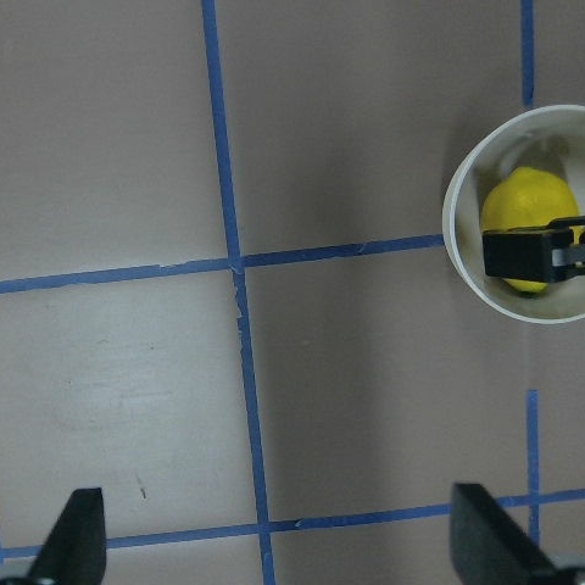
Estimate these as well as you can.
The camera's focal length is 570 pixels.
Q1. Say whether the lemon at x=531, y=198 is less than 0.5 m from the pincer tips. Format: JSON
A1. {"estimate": true}

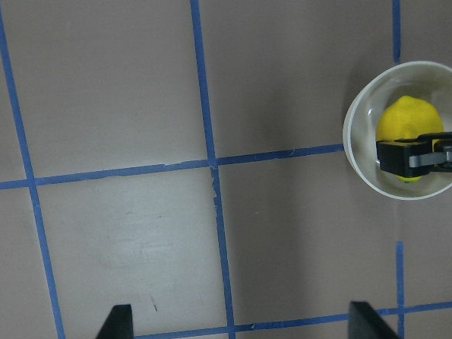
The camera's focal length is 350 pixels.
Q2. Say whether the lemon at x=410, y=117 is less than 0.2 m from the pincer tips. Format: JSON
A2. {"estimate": false}

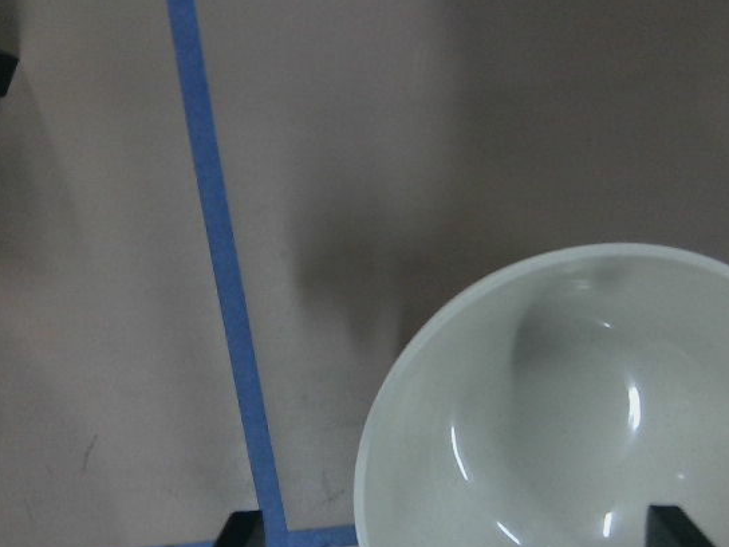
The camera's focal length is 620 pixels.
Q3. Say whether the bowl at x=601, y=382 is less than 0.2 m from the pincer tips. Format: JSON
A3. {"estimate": true}

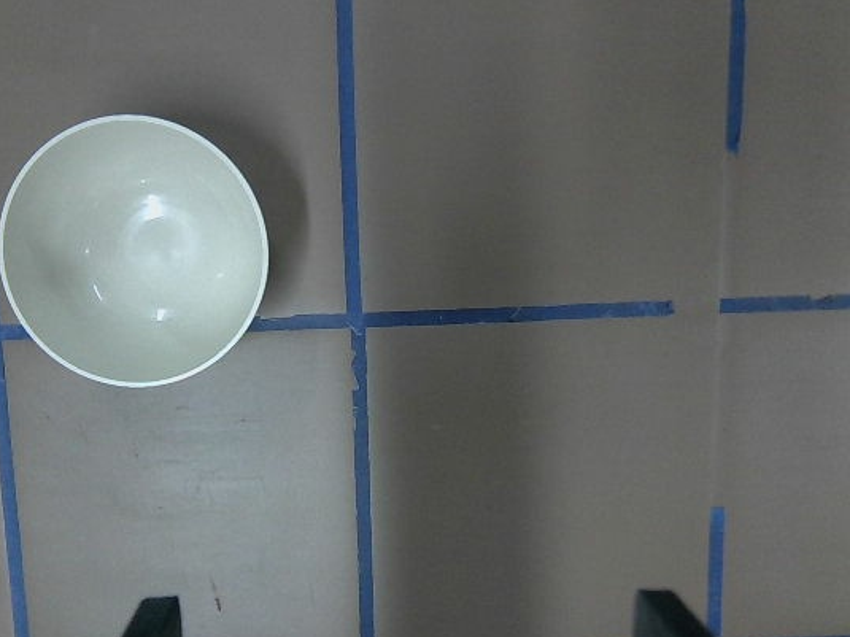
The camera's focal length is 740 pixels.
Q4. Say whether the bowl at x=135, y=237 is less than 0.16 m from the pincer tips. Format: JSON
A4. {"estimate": false}

